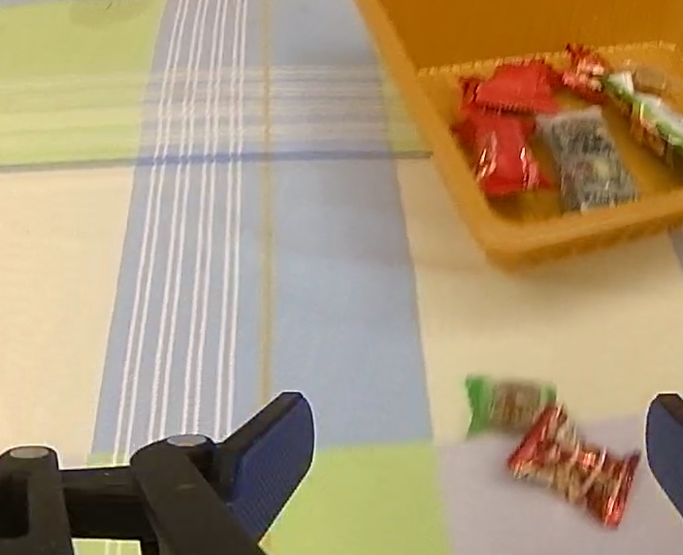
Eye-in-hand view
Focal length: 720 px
depth from camera for the tablecloth at (16,247)
Give it in mm.
361 mm
How far is the tablecloth at (16,247) from the spot at pixel (236,38) (mm)?
210 mm
Give me the direct distance from the spot at pixel (161,55) to the spot at pixel (54,180). Give it in mm.
123 mm
The spot at pixel (107,230) is how far from the camera (mm)?
371 mm
Which would the camera see as farther away: the spot at pixel (24,277) or the spot at pixel (236,38)?
the spot at pixel (236,38)
From the viewpoint of this shot, is the spot at pixel (54,180) under 700 mm away? Answer yes or no.
yes
Tell me how far into the scene the spot at pixel (161,55) sits, measured from the camera. Give it in mm.
460 mm
